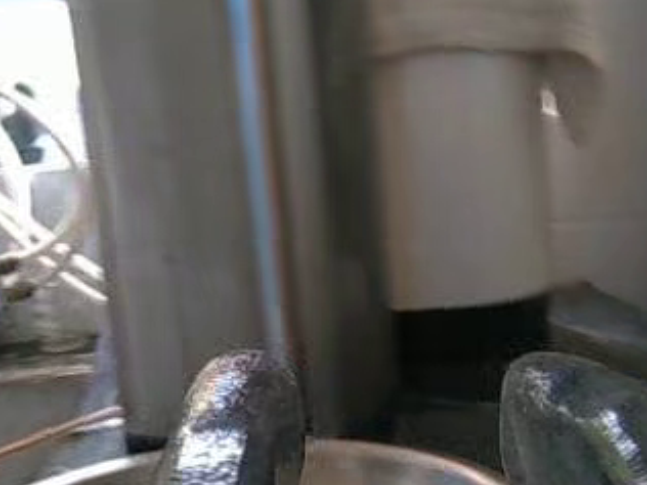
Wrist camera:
Prompt: Is the surface at (629, 426) at a shallower depth than the knife block near (222, 134)? Answer in JSON.
Response: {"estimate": true}

Prompt: Quick one: how much further out is the surface at (525, 156) than the surface at (387, 475) (inches)? Answer in JSON.
Response: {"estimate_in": 9.2}

Prompt: What distance is the surface at (619, 332) from the camera at (inches)? Answer in JSON.
Response: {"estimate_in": 19.1}

Prompt: Which has the lower depth value, the surface at (387, 377) or the surface at (179, 473)? Answer in JSON.
Response: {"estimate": "surface at (179, 473)"}

Prompt: How far back from the lens is the surface at (238, 461) (inches)? Answer in JSON.
Response: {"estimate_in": 2.7}

Prompt: Please compute the straight-line distance between the knife block near (222, 134) and the surface at (238, 461). (in inches) Answer in JSON.
Response: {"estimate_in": 10.4}

